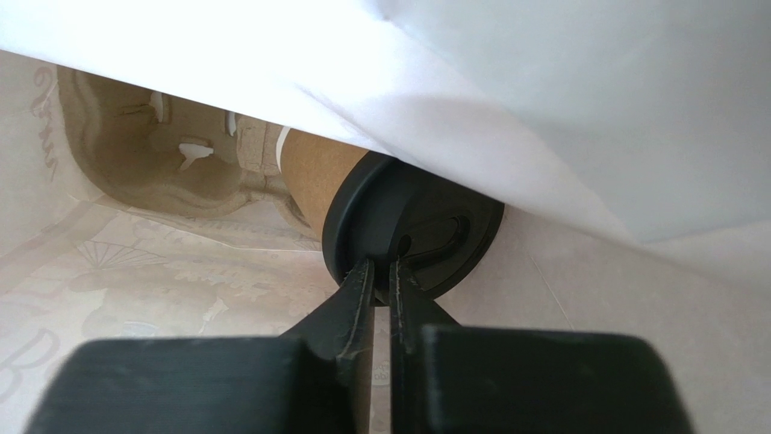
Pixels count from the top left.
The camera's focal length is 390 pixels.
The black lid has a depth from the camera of 0.13 metres.
